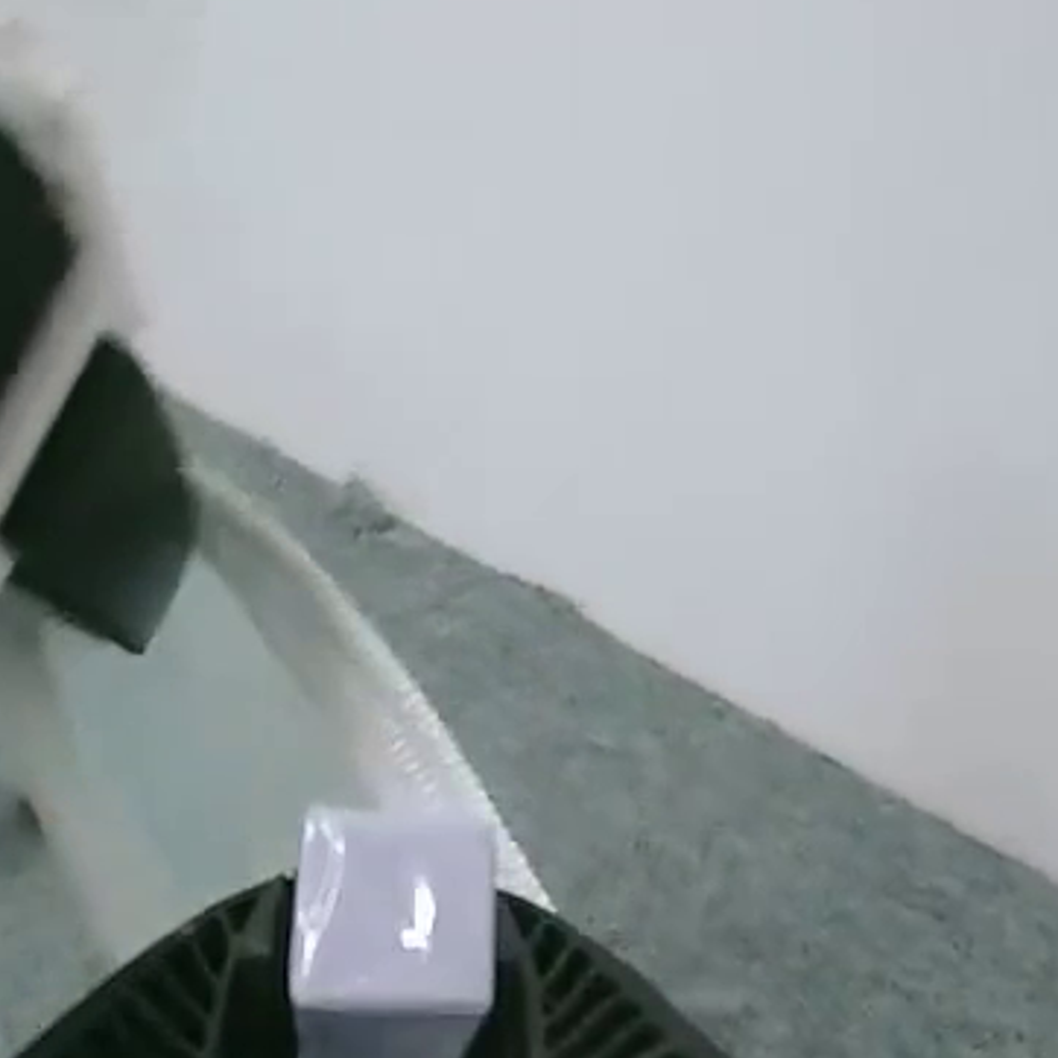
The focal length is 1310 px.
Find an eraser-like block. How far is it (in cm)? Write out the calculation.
Pixel: (396, 936)
Edge pixels: (290, 968), (495, 968)
Apparent span = 495 − 290 = 205 px
True span ≈ 1.7 cm
Depth = focal length × true span / apparent span = 1310 × 1.7 / 205 = 10.9 cm
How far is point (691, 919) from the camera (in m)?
0.383
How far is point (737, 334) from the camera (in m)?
0.457
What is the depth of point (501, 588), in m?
0.523
